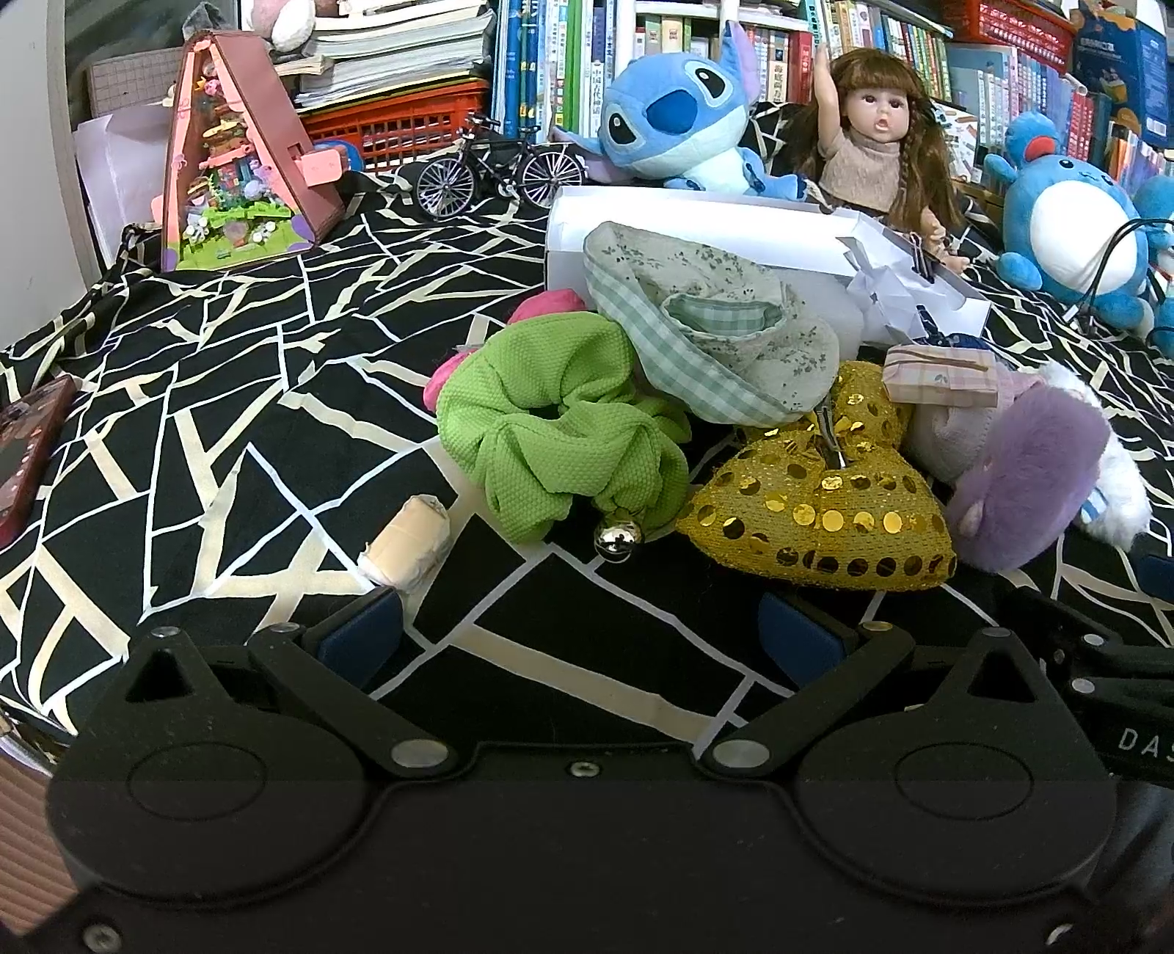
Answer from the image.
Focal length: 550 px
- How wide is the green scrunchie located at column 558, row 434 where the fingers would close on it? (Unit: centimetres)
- 6.1 cm
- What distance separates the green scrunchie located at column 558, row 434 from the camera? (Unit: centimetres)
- 14.8 cm
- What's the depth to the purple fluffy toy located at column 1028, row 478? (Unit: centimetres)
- 12.6 cm
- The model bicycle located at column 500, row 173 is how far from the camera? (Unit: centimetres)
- 50.5 cm
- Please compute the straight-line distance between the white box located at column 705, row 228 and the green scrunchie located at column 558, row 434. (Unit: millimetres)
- 372 mm
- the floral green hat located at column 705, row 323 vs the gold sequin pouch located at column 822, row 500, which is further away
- The floral green hat
